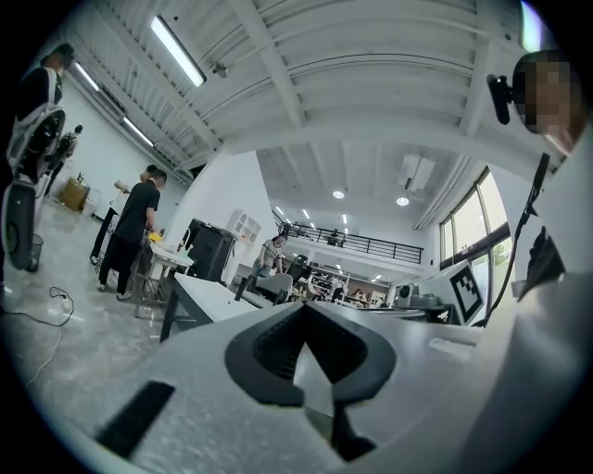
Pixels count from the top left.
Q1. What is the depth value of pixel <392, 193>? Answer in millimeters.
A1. 5920 millimeters

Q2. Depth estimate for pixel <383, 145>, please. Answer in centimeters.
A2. 419.6 centimeters

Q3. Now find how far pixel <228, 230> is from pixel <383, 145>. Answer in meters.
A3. 5.831 meters

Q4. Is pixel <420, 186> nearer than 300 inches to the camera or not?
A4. yep

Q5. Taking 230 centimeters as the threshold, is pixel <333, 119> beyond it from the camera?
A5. nope

